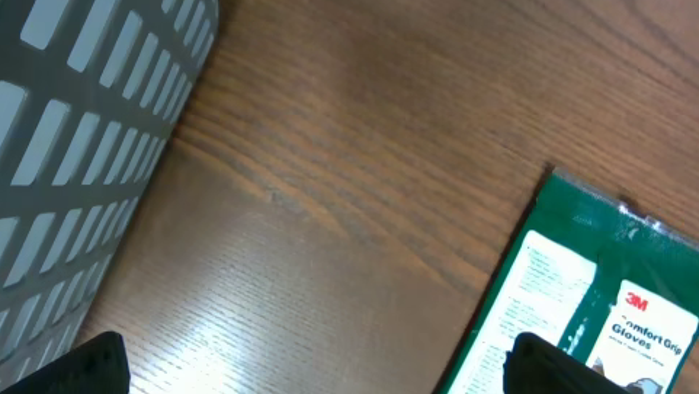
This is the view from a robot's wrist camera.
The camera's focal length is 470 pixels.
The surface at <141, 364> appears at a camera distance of 312 mm.
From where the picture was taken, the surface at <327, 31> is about 322 mm away.
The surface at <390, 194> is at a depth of 326 mm.
